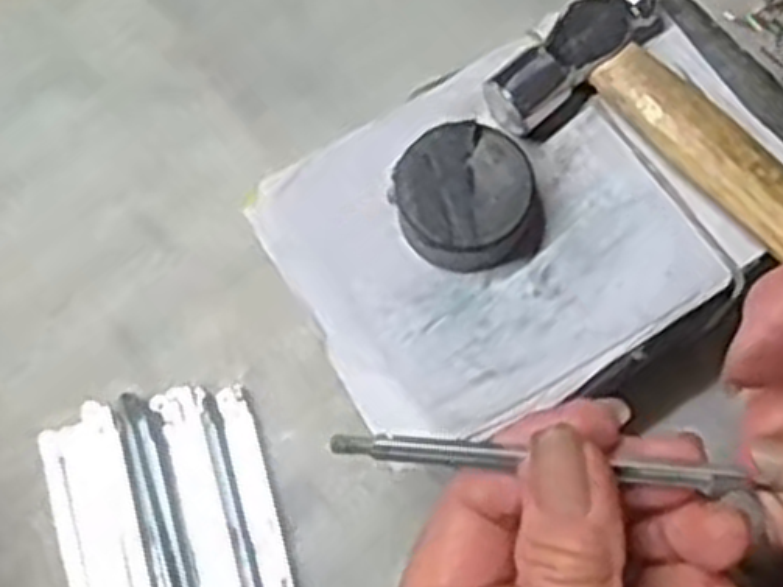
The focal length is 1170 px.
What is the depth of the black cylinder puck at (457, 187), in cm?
33.1
